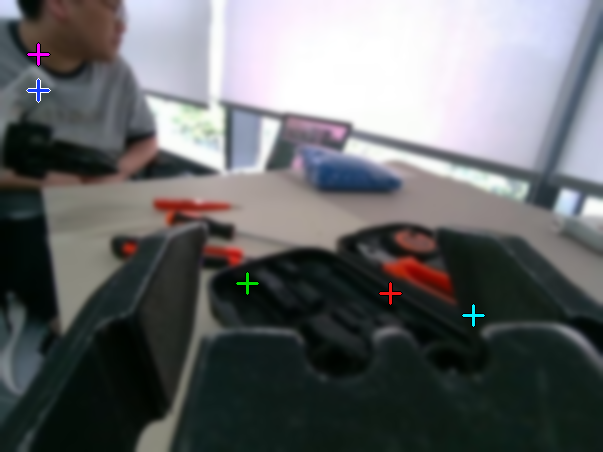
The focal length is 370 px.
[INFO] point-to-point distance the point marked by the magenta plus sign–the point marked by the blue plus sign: 48.2 cm
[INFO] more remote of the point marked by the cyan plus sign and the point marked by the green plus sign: the point marked by the green plus sign
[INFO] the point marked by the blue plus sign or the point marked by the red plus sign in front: the point marked by the red plus sign
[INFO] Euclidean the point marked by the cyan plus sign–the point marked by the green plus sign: 26.7 cm
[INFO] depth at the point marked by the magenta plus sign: 80.0 cm
